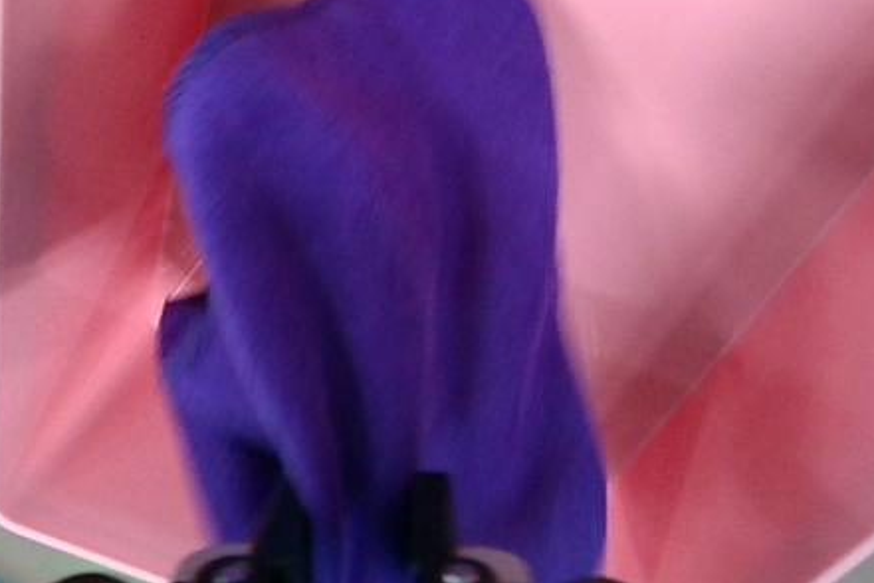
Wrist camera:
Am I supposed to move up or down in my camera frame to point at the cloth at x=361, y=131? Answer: up
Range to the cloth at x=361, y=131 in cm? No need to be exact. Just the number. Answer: 16
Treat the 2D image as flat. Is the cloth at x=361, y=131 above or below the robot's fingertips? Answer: above
